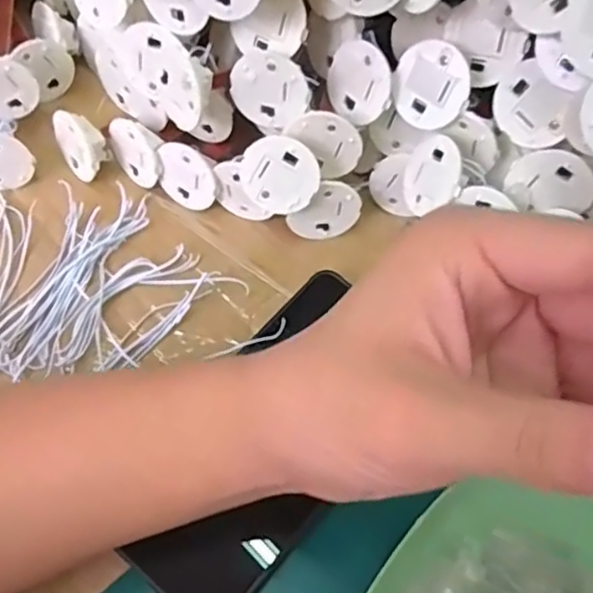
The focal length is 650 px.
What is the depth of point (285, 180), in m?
0.316
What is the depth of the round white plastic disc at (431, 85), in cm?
30.5
